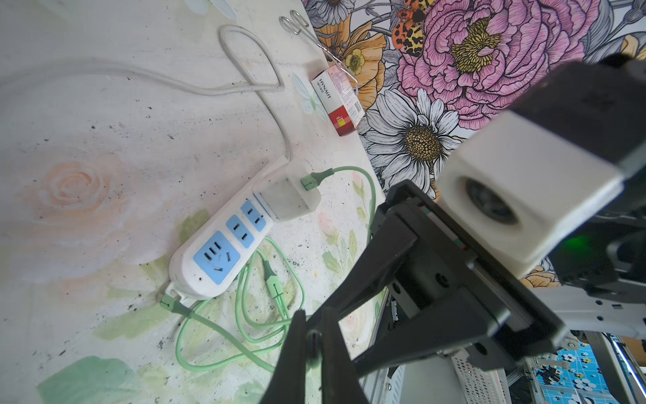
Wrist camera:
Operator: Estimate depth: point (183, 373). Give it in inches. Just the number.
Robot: 7.5
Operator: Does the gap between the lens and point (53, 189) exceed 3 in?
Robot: Yes
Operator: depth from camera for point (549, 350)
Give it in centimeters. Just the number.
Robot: 9.8
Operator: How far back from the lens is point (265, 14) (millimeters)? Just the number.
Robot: 440
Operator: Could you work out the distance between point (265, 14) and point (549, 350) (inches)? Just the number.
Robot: 21.9
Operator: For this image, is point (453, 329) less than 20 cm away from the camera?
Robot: Yes
